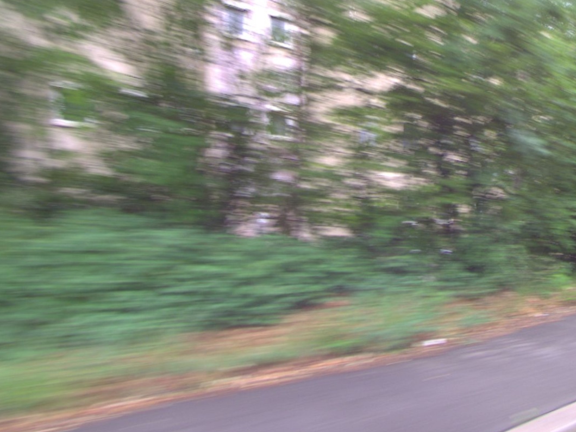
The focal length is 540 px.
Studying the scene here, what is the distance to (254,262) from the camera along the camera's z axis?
19.7ft

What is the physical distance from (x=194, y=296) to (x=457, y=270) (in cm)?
399

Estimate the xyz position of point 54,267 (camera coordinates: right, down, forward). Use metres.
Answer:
(-2.06, 0.45, 5.24)

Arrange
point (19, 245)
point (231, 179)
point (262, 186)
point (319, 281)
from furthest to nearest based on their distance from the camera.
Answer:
1. point (262, 186)
2. point (231, 179)
3. point (319, 281)
4. point (19, 245)

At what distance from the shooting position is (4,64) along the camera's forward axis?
289 inches

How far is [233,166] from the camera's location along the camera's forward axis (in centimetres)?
816

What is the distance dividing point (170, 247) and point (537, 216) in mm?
5750

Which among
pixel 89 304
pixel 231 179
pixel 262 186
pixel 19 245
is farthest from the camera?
pixel 262 186

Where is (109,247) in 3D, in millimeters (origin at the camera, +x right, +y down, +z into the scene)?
(-1643, 287, 5404)

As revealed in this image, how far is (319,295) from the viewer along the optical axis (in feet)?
22.9

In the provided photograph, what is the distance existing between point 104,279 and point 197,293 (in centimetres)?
85

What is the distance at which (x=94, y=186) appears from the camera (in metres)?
7.88

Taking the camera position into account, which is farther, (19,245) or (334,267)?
(334,267)

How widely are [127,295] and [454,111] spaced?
16.4ft

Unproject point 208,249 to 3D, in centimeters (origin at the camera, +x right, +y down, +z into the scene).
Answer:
(-86, 36, 625)

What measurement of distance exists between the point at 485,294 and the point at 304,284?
2.76 meters

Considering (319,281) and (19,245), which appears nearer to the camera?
(19,245)

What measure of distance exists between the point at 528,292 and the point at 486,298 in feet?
4.19

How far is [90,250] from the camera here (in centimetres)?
546

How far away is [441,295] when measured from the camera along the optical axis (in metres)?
6.48

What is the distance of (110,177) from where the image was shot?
29.1 feet

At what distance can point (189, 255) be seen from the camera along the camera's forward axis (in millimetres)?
5729

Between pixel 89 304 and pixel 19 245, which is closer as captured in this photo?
pixel 89 304
